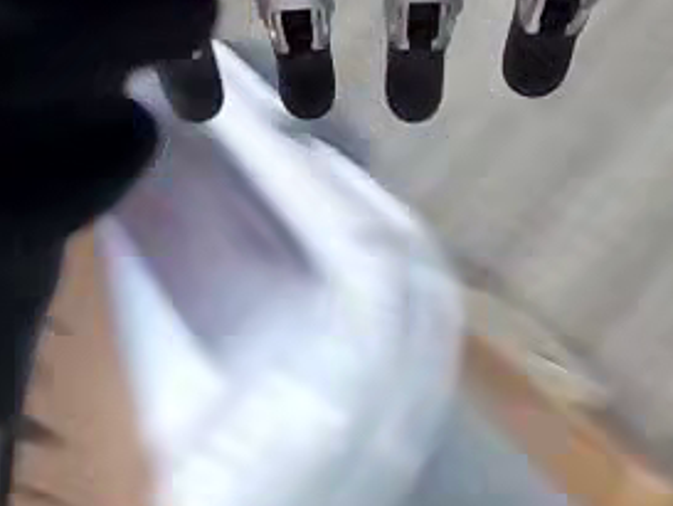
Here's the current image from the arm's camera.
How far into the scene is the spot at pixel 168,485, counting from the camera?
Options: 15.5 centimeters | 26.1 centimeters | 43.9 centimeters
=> 26.1 centimeters
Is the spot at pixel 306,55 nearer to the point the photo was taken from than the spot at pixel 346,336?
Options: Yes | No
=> Yes
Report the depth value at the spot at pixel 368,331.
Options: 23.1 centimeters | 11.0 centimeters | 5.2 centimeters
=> 23.1 centimeters
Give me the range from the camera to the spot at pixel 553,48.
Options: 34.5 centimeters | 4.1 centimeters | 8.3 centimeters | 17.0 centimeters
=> 17.0 centimeters
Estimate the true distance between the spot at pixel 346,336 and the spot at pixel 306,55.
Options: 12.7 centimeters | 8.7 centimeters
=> 8.7 centimeters
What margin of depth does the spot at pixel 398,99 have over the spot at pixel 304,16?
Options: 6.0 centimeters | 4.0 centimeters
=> 4.0 centimeters
